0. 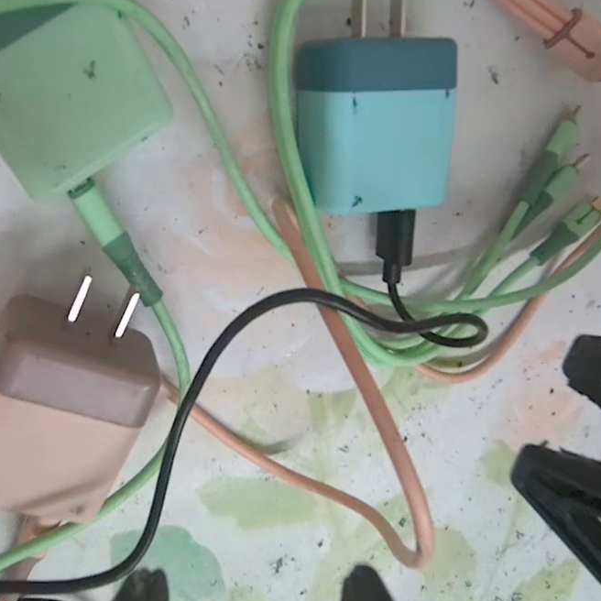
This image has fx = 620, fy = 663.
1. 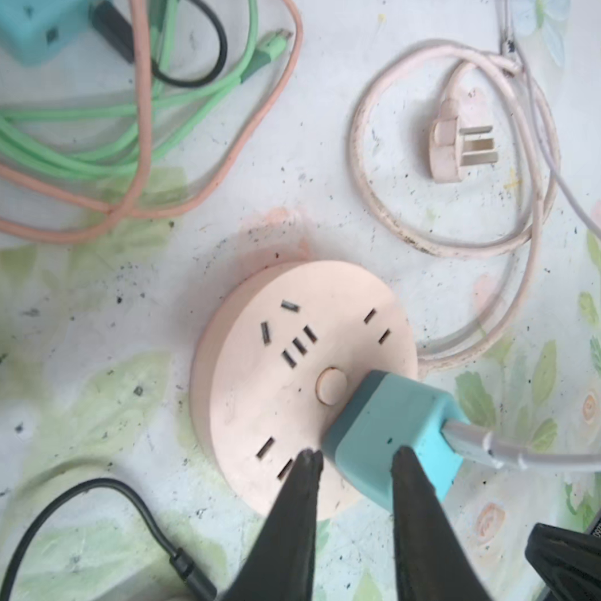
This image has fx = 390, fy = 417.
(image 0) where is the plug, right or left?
left

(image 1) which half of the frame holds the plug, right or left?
right

